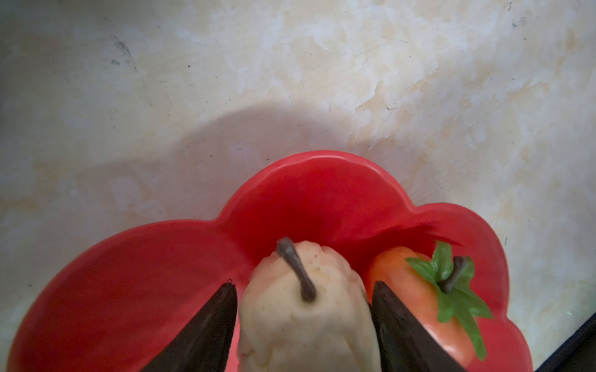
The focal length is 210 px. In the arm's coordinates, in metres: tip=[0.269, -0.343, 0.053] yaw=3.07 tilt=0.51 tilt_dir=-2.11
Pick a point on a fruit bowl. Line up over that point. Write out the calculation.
Fruit bowl: at (112, 309)
Where the gripper would land: (300, 295)
Offset right in the picture: about -0.074 m
Offset up in the picture: about 0.005 m, ignoring height (the point only appears below the landing spot because of the viewpoint)
Picture right, in the arm's axes = (cos(yaw), sin(yaw)) = (cos(3.07), sin(3.07)) = (-0.997, 0.072)
Picture up, in the arm's axes = (-sin(yaw), cos(yaw)) = (-0.072, -0.997)
Move = offset right * picture right + offset up * picture up = -0.074 * (-0.997, 0.072) + 0.005 * (-0.072, -0.997) = (0.073, -0.010) m
Target = tip + move = (0.269, -0.343) + (0.073, -0.010) = (0.342, -0.353) m
Length of the move = sqrt(0.073^2 + (-0.010)^2) = 0.074 m
Lined up already (within 0.02 m)? 0.074 >= 0.02, so no
